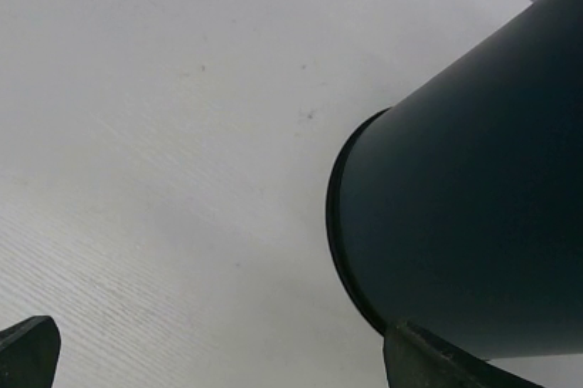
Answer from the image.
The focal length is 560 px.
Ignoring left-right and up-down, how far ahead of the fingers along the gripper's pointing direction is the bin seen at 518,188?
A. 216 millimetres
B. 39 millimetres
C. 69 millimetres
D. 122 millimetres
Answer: D.
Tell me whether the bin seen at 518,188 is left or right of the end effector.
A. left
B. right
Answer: B.
